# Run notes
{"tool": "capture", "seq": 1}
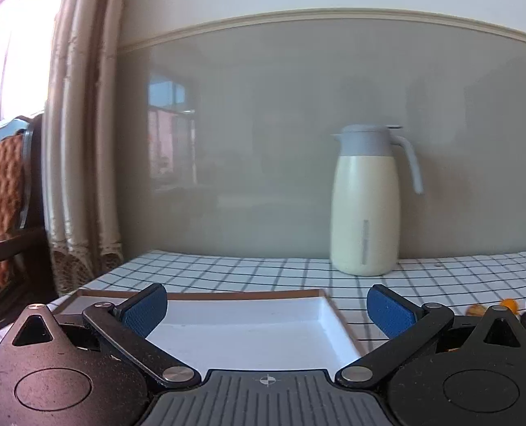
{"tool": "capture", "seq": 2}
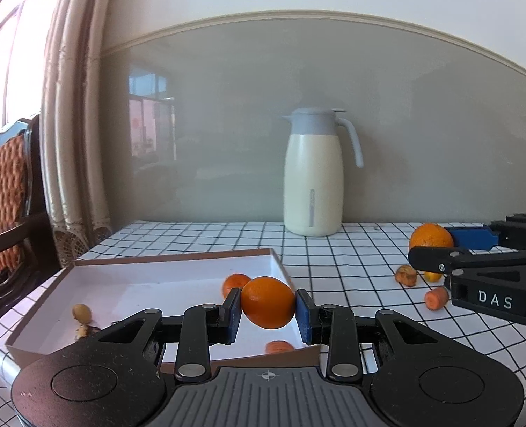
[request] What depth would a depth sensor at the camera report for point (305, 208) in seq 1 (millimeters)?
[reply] Approximately 660 mm
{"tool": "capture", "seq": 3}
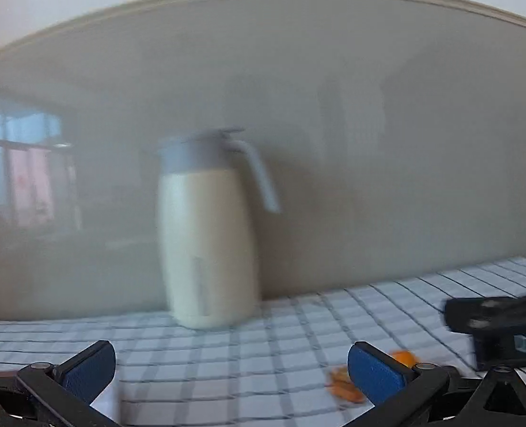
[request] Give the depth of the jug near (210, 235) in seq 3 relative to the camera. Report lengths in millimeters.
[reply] Approximately 464 mm
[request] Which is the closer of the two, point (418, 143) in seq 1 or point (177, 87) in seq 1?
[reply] Point (418, 143) in seq 1
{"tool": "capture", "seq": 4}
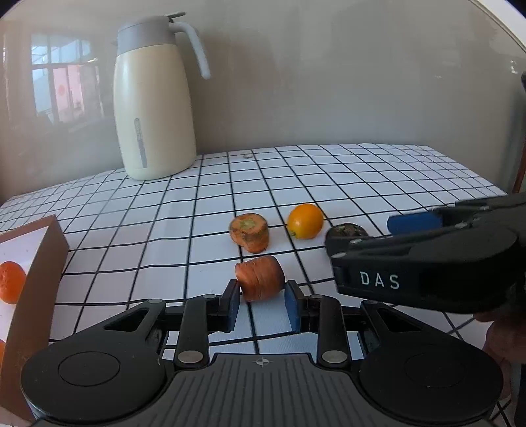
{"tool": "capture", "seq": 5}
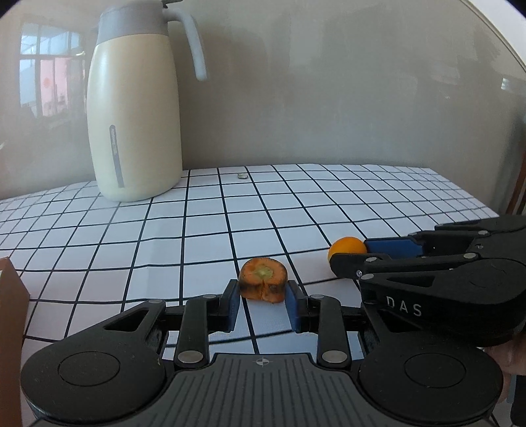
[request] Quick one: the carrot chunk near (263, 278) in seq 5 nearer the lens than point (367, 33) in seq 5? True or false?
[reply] True
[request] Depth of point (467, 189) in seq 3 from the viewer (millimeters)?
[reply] Approximately 618 mm
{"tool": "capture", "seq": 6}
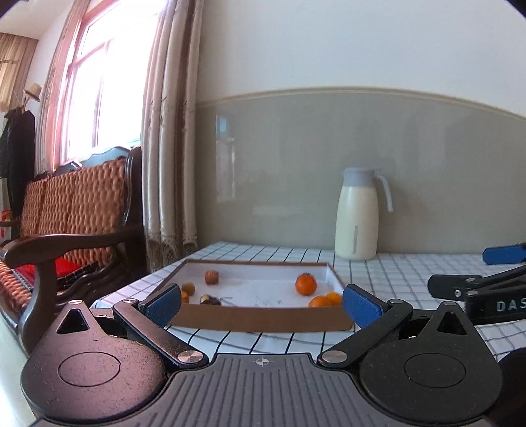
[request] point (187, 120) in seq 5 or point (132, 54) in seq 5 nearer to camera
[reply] Point (132, 54) in seq 5
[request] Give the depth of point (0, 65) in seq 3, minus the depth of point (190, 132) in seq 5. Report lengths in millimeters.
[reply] 164 mm
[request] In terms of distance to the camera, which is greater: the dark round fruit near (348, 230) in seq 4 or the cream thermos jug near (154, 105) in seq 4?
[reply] The cream thermos jug
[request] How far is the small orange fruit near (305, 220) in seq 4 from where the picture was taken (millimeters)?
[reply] Approximately 217 mm
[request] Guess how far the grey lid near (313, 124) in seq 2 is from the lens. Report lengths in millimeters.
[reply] Approximately 511 mm
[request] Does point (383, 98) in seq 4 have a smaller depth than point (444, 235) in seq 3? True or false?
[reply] True
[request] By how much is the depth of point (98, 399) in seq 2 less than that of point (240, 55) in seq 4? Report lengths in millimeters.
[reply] 347 mm
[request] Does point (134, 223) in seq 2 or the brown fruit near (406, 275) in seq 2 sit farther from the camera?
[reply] Point (134, 223) in seq 2
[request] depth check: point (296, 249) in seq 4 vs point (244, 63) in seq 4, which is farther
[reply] Point (244, 63) in seq 4
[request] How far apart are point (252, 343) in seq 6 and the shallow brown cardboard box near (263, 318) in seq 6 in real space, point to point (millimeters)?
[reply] Approximately 41 mm
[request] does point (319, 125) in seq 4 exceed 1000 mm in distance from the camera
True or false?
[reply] False
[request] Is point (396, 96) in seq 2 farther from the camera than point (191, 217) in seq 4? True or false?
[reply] True
